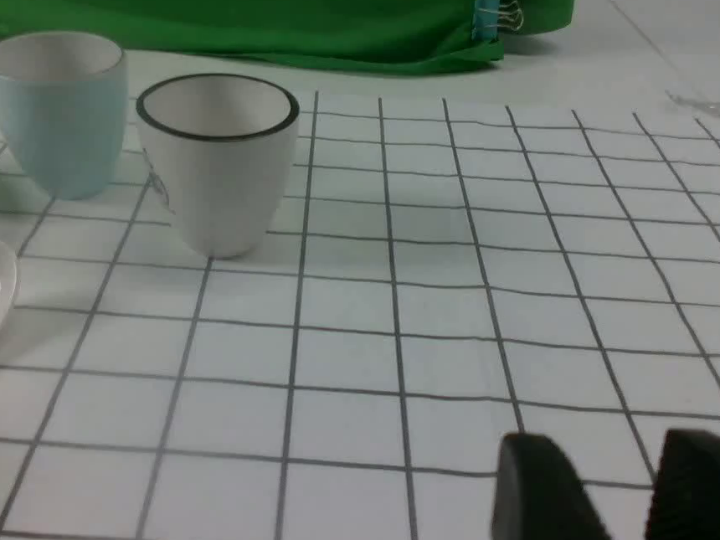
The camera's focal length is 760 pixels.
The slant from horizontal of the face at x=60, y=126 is 81 deg.
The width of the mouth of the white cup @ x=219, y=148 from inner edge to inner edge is 7 cm.
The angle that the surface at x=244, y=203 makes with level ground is 75 deg.
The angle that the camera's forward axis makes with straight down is 54 deg.
